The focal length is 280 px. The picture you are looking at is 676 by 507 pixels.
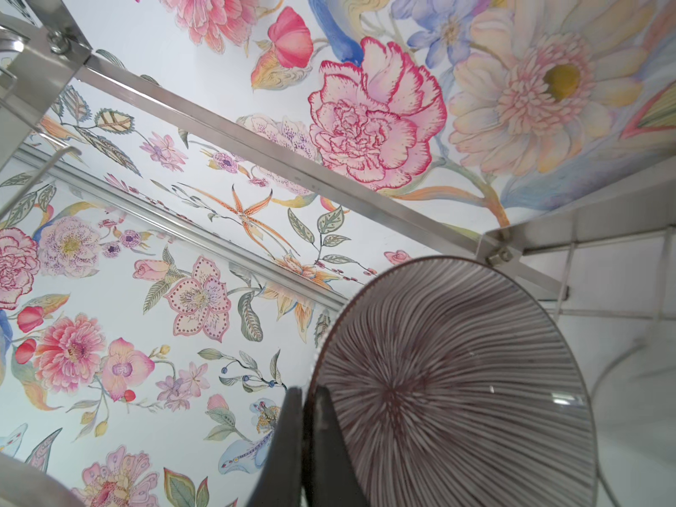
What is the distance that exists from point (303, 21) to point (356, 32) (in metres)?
0.042

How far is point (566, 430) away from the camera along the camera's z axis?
114 millimetres

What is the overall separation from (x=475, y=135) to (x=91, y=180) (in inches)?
28.97

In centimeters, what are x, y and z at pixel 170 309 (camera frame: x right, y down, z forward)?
(-36.2, 11.3, 57.5)

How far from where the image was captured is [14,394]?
0.449 metres

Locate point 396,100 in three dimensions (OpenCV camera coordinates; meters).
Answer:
(0.048, -0.122, 0.242)

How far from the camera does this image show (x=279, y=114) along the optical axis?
0.954 feet

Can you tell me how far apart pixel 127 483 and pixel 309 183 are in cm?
63.4

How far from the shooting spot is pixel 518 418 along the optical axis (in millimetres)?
121

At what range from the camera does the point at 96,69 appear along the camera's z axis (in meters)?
0.145

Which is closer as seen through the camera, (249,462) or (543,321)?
(543,321)

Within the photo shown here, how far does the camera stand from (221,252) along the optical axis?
62.7cm

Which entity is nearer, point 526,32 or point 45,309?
point 526,32

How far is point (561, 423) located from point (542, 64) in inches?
7.60

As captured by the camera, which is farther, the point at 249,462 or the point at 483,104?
the point at 249,462

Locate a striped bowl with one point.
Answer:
[457,385]

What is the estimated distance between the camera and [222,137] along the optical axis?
16.5 cm

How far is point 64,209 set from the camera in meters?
0.546
